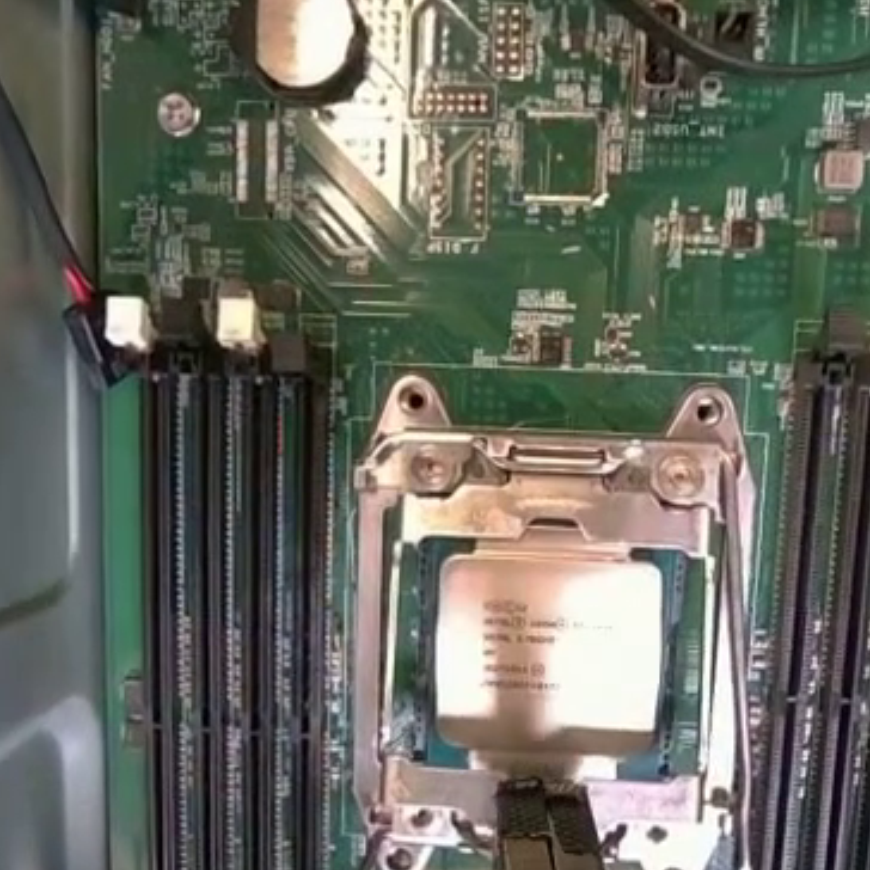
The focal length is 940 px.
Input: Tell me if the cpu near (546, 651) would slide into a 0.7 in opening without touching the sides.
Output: Nope.
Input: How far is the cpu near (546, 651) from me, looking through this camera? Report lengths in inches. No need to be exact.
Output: 7 in.
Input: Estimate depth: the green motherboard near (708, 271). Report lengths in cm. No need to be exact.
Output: 18 cm.
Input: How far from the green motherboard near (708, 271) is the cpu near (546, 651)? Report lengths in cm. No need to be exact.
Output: 8 cm.
